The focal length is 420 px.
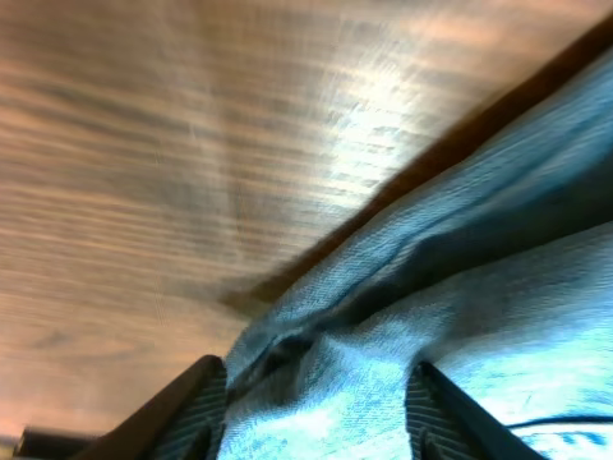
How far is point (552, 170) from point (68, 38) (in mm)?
78

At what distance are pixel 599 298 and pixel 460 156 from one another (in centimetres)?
4.5

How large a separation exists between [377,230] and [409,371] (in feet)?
0.15

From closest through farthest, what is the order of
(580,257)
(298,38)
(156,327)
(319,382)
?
1. (298,38)
2. (580,257)
3. (319,382)
4. (156,327)

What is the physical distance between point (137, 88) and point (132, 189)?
26 mm

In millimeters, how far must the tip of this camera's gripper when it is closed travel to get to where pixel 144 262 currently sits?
52

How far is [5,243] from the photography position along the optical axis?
109 mm

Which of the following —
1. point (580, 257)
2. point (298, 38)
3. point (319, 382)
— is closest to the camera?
point (298, 38)

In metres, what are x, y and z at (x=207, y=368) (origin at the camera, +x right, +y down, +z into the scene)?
(-0.020, 0.028, 0.085)

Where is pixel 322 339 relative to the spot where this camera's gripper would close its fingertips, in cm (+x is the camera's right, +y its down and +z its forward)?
(0.2, -0.5, 1.5)

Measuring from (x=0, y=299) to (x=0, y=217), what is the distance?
0.171ft

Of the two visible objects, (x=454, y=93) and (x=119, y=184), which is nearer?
(x=454, y=93)

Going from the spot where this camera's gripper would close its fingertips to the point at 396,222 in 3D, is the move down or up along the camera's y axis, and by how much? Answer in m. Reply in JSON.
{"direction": "up", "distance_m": 0.035}

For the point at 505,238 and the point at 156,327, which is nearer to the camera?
the point at 505,238

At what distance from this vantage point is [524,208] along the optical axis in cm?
7.4

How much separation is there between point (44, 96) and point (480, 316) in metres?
0.10

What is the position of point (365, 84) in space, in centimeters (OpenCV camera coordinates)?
(0.9, -2.1, 6.1)

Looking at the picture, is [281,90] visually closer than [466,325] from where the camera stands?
Yes

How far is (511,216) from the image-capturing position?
76mm

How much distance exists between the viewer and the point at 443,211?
75mm

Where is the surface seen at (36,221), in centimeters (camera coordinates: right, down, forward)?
(-6.4, -0.2, 10.0)

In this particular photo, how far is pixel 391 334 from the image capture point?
0.328ft

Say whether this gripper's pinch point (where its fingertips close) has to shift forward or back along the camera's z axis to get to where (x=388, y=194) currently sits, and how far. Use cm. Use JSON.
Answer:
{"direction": "back", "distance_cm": 1.7}

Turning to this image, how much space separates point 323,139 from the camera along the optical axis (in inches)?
2.76

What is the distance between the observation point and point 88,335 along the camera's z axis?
0.500 feet

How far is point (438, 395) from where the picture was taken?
2.89 inches

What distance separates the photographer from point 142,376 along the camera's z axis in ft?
0.60
